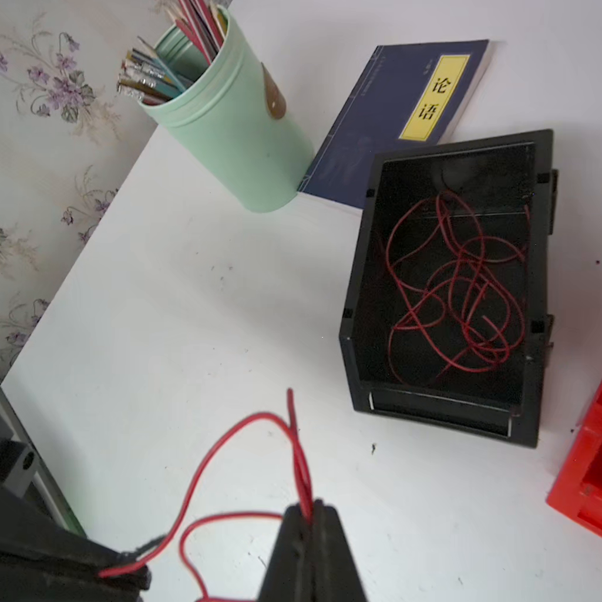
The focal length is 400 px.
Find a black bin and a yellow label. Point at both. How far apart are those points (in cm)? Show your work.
Black bin: pixel (461, 378), depth ~ 29.5 cm
Yellow label: pixel (450, 64), depth ~ 38.5 cm
Difference across the image ~ 26.9 cm
Depth difference = 38.5 - 29.5 = 9.0 cm
Straight-line distance = sqrt(difference across the image**2 + depth difference**2) = sqrt(26.9**2 + 9.0**2) = 28.4 cm
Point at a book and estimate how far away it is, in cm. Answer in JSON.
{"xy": [414, 87], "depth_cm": 40.0}
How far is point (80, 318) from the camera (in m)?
0.548
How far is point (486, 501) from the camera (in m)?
0.267
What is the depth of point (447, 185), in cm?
30.7
